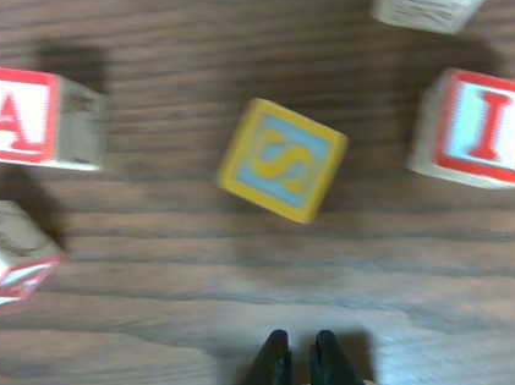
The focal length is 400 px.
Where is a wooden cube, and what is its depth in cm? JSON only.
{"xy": [285, 153], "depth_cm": 12.0}
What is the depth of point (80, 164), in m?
0.14
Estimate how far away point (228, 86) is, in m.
0.15
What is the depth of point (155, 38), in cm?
15.1
